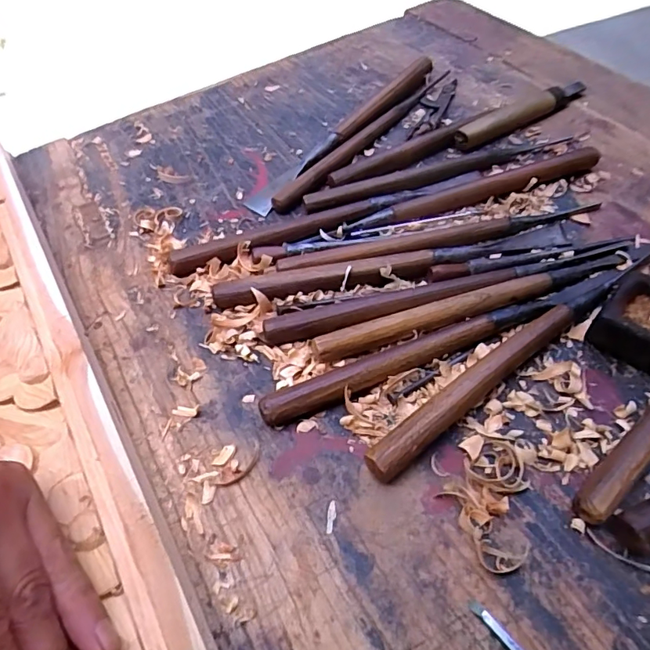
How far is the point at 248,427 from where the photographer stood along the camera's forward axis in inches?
11.31

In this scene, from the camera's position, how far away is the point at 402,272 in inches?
13.36

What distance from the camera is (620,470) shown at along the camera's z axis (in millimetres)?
241

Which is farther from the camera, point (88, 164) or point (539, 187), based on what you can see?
point (88, 164)

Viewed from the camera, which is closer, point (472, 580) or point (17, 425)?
point (472, 580)

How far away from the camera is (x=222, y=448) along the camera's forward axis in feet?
0.915

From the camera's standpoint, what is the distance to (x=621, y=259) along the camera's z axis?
339 mm

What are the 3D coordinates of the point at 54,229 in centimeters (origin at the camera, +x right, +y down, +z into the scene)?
(-22.4, -8.0, 40.9)

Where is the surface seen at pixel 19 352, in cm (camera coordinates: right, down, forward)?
(-18.5, 1.7, 29.9)

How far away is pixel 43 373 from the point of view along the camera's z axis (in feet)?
0.945

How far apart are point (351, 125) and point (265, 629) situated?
1.284 ft

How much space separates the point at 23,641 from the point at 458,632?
175mm

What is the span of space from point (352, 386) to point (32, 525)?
0.165m

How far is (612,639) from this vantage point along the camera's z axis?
0.214 metres

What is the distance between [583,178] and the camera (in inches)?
15.53

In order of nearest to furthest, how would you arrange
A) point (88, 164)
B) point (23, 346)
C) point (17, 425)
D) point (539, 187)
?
point (17, 425) → point (23, 346) → point (539, 187) → point (88, 164)

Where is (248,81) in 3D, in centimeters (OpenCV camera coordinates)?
(-8.4, -26.9, 54.5)

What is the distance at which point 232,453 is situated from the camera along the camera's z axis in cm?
27.6

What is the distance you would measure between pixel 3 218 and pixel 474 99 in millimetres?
431

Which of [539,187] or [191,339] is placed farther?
[539,187]

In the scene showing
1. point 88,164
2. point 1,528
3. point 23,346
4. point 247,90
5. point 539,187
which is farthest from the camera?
point 247,90

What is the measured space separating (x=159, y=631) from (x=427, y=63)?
527mm

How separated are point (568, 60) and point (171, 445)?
53.3 cm
